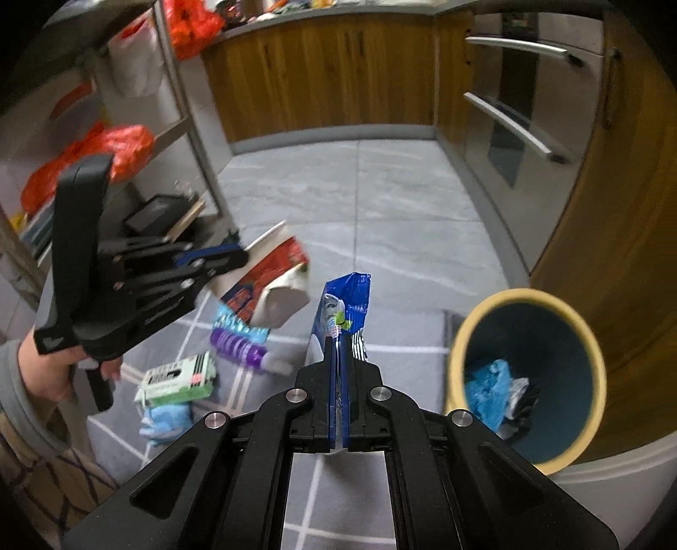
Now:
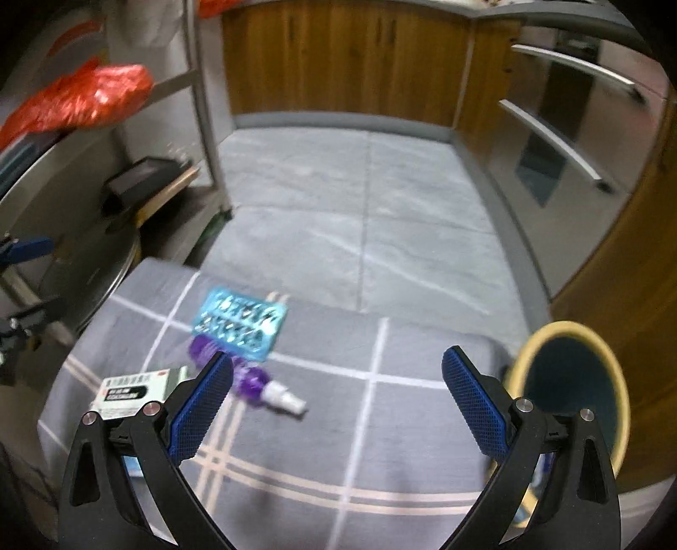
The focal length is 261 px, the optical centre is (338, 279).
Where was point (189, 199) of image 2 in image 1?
[200, 228]
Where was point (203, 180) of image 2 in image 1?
[209, 209]
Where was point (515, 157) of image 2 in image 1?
[485, 145]
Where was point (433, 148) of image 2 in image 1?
[418, 147]
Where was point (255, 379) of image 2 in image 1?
[255, 352]
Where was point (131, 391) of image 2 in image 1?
[169, 375]
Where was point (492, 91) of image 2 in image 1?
[459, 84]
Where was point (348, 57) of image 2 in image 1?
[324, 74]
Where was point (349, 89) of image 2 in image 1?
[331, 104]
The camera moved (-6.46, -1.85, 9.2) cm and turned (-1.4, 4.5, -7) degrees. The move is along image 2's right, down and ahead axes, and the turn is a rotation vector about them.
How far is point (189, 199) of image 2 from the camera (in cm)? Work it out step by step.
Match in image 1: (200, 228)
Lens distortion: too large to triangulate
Depth ≈ 61.8 cm
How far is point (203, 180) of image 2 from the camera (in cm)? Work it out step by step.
Match in image 1: (209, 209)
Lens distortion: too large to triangulate
Depth ≈ 90.3 cm
